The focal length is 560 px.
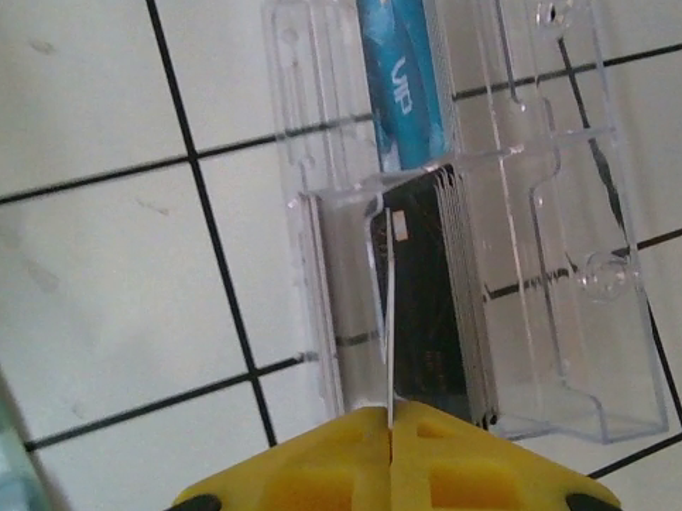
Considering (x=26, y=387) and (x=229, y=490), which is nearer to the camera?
(x=229, y=490)

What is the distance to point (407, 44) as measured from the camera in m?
0.205

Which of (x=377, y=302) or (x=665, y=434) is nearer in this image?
(x=377, y=302)

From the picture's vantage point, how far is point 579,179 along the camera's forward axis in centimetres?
28.1

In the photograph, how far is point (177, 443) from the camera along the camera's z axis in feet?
0.787

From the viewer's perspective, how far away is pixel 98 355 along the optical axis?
0.780 feet

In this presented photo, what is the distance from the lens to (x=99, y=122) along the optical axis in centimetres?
24.4

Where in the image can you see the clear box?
(566, 237)

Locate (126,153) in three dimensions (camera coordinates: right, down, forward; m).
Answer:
(-0.093, -0.045, 0.245)

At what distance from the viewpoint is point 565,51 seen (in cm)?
28.6

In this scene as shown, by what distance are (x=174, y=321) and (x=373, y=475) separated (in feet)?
0.625

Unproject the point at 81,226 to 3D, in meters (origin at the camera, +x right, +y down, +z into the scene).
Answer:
(-0.109, -0.012, 0.240)

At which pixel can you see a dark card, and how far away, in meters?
[421,315], 0.200 meters

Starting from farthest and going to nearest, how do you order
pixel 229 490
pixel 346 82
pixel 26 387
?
pixel 346 82 → pixel 26 387 → pixel 229 490

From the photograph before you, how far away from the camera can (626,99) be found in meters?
0.289

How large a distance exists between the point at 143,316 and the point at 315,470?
0.615ft

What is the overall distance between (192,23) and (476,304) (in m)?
0.180

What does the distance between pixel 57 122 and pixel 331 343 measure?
0.151m

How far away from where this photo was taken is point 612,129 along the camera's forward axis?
0.941 ft
